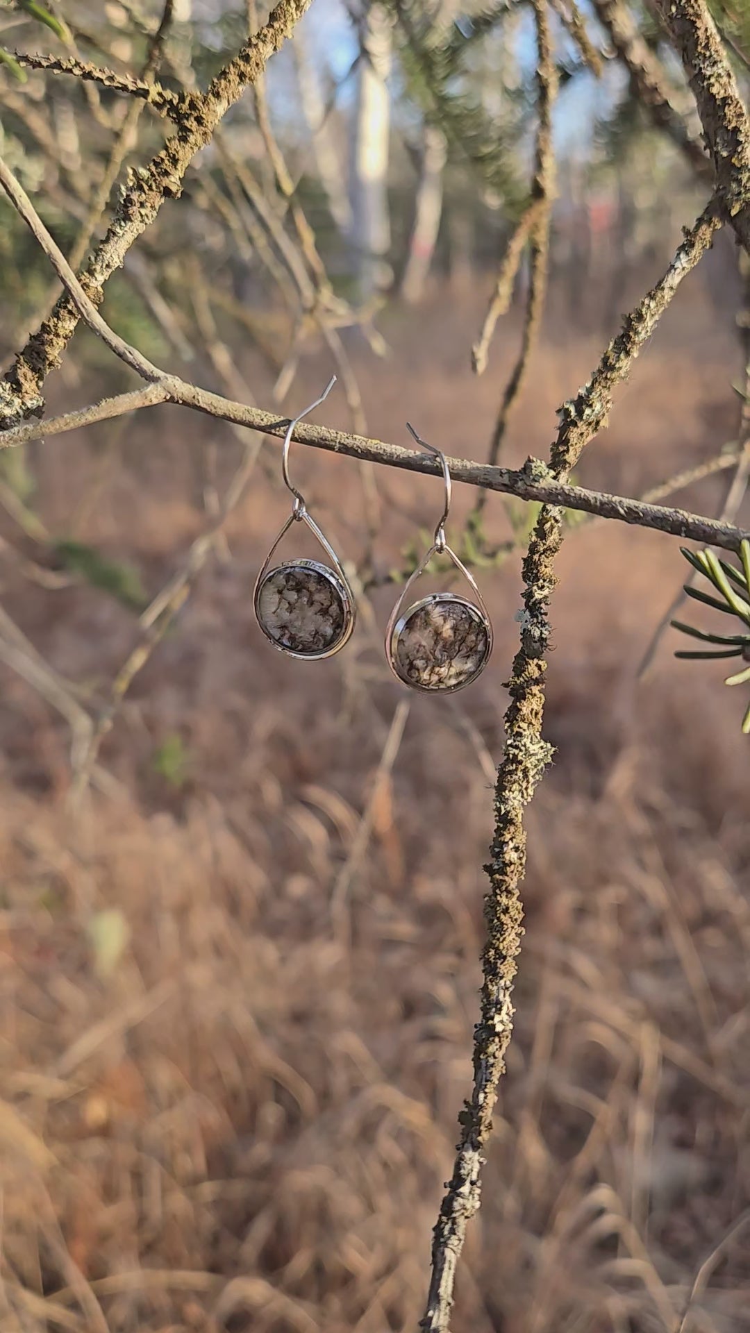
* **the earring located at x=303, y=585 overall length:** 1.7 inches
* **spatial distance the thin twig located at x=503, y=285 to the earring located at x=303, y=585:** 2.2 inches
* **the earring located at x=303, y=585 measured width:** 0.6 inches
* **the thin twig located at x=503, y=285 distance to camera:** 7.8 inches
